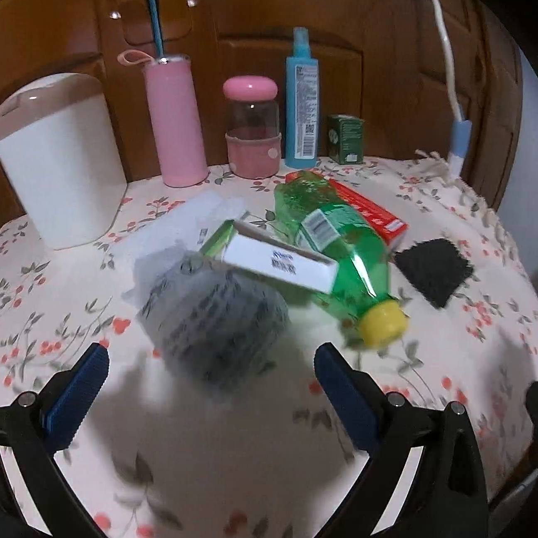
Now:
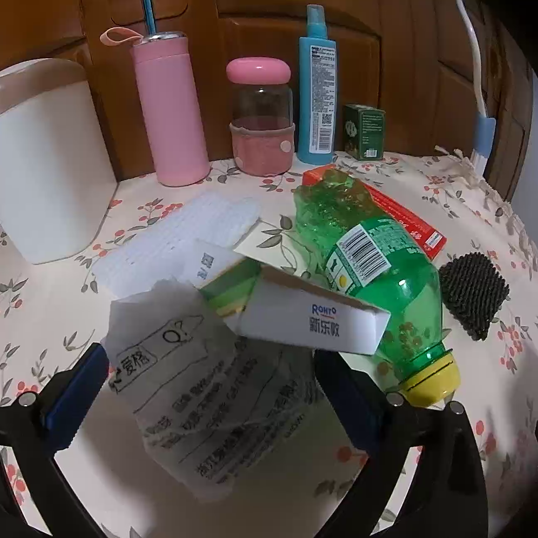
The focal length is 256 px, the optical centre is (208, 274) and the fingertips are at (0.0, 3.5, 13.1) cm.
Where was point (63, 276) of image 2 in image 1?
[83, 258]
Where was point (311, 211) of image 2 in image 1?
[287, 203]
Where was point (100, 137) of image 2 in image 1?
[113, 142]
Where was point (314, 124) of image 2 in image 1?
[298, 133]
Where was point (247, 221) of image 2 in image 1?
[237, 213]
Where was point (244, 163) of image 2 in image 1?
[237, 168]
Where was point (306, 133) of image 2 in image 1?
[292, 141]
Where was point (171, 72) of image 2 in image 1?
[176, 90]
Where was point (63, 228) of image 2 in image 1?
[83, 219]
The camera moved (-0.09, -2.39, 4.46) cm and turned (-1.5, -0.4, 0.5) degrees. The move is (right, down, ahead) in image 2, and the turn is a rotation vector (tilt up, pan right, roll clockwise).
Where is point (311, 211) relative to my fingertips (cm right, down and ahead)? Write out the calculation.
Same point in image 1: (287, 203)
Lens distortion: too large to triangulate
Estimated depth ≈ 14.4 cm
Right of the camera ≈ 6.3 cm
Down from the camera ≈ -3.9 cm
From the fingertips = (right, down, depth) - fingertips = (6.3, -3.9, 14.4) - (0.0, 3.5, 13.1) = (6.3, -7.4, 1.3) cm
Between the fingers? no
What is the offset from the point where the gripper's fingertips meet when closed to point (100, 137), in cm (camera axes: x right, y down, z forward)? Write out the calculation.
Same point in image 1: (113, 142)
Lens distortion: too large to triangulate
Estimated depth ≈ 24.5 cm
Right of the camera ≈ -12.5 cm
Down from the camera ≈ -15.8 cm
From the fingertips = (right, down, depth) - fingertips = (-12.5, -15.8, 24.5) - (0.0, 3.5, 13.1) = (-12.5, -19.3, 11.4) cm
Between the fingers? no
